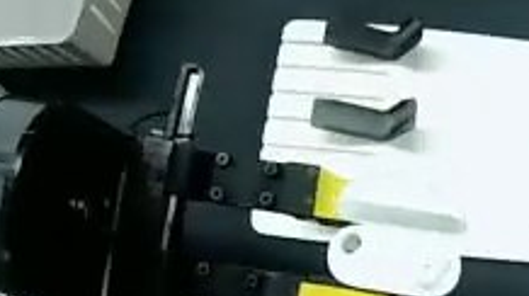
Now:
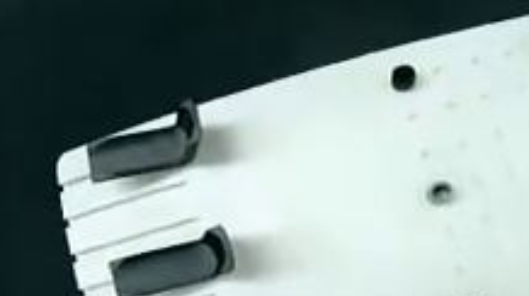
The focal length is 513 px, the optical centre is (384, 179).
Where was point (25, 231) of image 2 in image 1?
[234, 63]
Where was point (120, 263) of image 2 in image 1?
[325, 101]
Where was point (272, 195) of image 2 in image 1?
[445, 103]
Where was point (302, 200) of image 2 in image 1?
[463, 113]
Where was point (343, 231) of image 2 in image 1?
[484, 144]
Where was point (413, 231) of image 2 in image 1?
out of view
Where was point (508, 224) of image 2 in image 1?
out of view
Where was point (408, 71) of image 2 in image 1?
out of view
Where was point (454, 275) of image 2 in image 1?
out of view
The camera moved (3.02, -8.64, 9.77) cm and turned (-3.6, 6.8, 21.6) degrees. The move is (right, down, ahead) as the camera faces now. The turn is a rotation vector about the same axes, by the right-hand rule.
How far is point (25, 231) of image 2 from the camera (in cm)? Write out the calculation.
In image 1: (234, 63)
Lens distortion: too large to triangulate
Estimated depth ≈ 25.3 cm
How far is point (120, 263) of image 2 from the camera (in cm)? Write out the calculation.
In image 1: (325, 101)
Lens distortion: too large to triangulate
Estimated depth ≈ 21.8 cm
